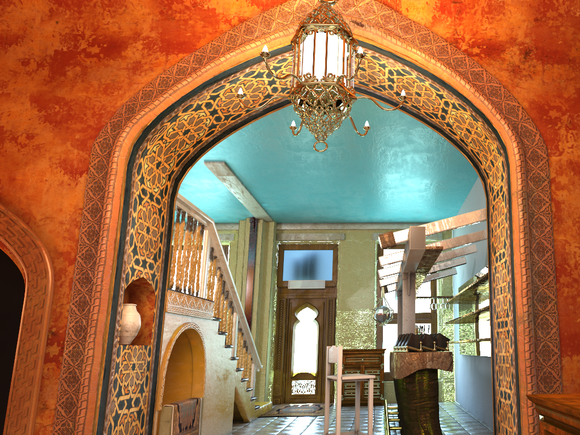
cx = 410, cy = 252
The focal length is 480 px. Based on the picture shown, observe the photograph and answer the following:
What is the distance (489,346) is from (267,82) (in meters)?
5.14

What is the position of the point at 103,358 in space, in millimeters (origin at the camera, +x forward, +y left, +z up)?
(4098, 2558, -902)

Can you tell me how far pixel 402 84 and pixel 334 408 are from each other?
774 centimetres

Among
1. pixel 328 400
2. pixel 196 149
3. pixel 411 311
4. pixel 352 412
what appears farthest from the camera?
pixel 352 412

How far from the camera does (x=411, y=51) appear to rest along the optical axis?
4.68 m

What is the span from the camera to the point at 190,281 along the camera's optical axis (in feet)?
20.4

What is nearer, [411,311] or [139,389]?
[139,389]

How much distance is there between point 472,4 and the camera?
4753mm

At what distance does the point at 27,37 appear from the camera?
4572 mm

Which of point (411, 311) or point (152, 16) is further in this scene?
point (411, 311)

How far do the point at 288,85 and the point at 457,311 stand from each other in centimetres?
729

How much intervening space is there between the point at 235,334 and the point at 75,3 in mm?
5146

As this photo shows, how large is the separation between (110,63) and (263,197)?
5.61 metres

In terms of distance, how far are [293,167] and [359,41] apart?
158 inches

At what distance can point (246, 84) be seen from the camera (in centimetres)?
504

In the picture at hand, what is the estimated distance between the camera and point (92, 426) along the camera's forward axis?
3.96m

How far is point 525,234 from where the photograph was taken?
4.36 m

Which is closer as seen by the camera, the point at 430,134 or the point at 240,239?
the point at 430,134

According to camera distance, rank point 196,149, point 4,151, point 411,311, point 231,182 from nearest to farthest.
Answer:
point 4,151, point 196,149, point 411,311, point 231,182

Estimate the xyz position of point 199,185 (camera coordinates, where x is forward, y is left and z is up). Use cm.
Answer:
(935, 404, 129)

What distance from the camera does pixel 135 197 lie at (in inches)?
181

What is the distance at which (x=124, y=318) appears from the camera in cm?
456

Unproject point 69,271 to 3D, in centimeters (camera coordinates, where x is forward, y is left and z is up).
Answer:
(419, 292, -16)
